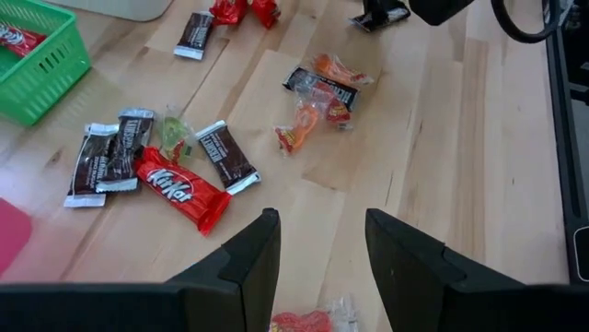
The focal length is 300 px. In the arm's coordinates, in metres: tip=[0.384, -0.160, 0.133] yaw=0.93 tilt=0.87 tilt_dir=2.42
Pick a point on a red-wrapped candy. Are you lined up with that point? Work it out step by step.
Red-wrapped candy: pixel (19, 40)
Going straight down, the gripper lands at: (294, 280)
Gap right in the image ~ -0.285 m
Gap up in the image ~ 0.224 m
Image right, in the arm's axes = (cos(yaw), sin(yaw)) = (cos(0.93), sin(0.93)) = (0.598, 0.802)
Image up, in the arm's axes = (-sin(yaw), cos(yaw)) = (-0.802, 0.598)
Move = gap right * image right + gap up * image up = -0.285 * (0.598, 0.802) + 0.224 * (-0.802, 0.598) = (-0.350, -0.095) m
Goal = tip + move = (0.384, -0.160) + (-0.350, -0.095) = (0.034, -0.255) m
Distance to move = sqrt((-0.350)**2 + (-0.095)**2) = 0.363 m
Lined up (within 0.02 m)? 0.363 >= 0.02, so no
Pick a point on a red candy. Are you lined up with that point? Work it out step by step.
Red candy: pixel (195, 197)
Going straight down, the gripper lands at: (294, 280)
Gap right in the image ~ -0.083 m
Gap up in the image ~ 0.061 m
Image right, in the arm's axes = (cos(yaw), sin(yaw)) = (cos(0.93), sin(0.93)) = (0.598, 0.802)
Image up, in the arm's axes = (-sin(yaw), cos(yaw)) = (-0.802, 0.598)
Move = gap right * image right + gap up * image up = -0.083 * (0.598, 0.802) + 0.061 * (-0.802, 0.598) = (-0.099, -0.030) m
Goal = tip + move = (0.384, -0.160) + (-0.099, -0.030) = (0.285, -0.190) m
Distance to move = sqrt((-0.099)**2 + (-0.030)**2) = 0.103 m
Lined up (within 0.02 m)? 0.103 >= 0.02, so no
